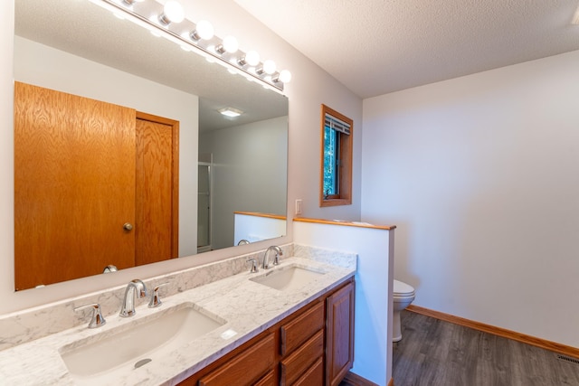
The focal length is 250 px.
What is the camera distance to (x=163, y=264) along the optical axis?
122 cm

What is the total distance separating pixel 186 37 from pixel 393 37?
147 cm

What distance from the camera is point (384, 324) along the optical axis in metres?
1.56

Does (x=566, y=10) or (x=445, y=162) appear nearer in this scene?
(x=566, y=10)

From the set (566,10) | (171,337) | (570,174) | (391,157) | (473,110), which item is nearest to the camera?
(171,337)

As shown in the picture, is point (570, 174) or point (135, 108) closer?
point (135, 108)

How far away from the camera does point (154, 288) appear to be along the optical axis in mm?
1106

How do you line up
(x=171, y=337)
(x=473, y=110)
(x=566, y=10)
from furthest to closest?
(x=473, y=110)
(x=566, y=10)
(x=171, y=337)

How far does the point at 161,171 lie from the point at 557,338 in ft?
10.6

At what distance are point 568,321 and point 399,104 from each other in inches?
95.7

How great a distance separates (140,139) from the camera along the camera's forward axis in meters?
1.14

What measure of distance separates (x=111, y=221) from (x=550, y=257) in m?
3.15

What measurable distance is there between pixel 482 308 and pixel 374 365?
4.89 feet

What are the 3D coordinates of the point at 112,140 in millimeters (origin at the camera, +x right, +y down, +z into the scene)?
(-747, -222, 1053)

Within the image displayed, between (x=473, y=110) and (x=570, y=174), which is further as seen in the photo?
(x=473, y=110)

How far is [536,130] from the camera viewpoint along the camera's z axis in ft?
7.07

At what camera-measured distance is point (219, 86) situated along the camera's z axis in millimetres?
1493

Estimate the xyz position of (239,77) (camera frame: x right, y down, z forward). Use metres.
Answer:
(-0.32, -0.74, 1.59)

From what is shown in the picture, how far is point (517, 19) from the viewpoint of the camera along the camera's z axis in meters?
1.65

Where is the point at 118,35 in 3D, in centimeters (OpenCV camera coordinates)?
(-74, -68, 107)

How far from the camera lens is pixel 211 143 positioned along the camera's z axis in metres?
1.42

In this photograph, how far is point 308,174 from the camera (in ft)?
7.02

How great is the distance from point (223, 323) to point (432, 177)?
8.21 ft
